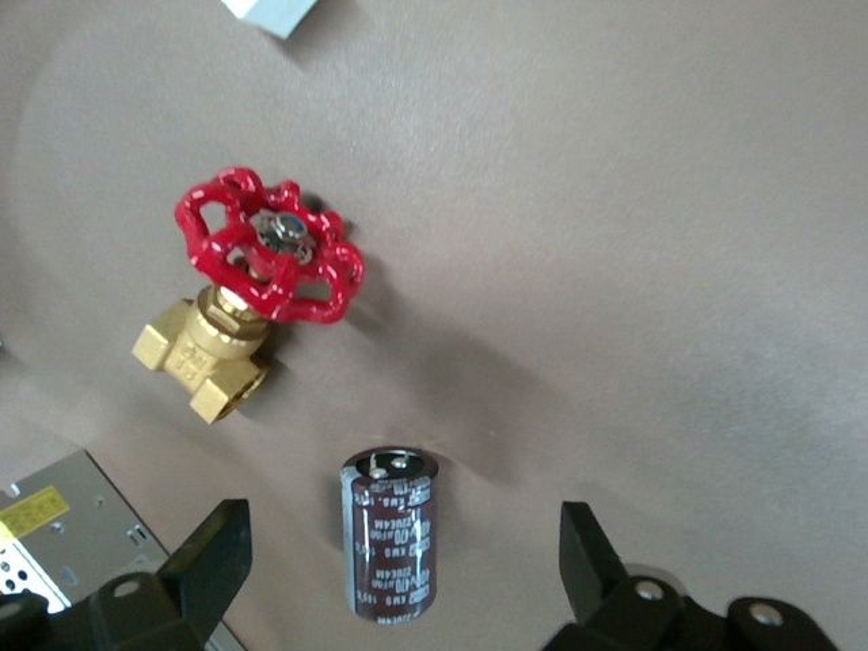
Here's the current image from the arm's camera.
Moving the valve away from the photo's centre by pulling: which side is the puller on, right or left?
left
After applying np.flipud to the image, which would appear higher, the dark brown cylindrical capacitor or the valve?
the dark brown cylindrical capacitor
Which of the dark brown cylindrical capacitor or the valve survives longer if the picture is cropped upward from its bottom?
the valve
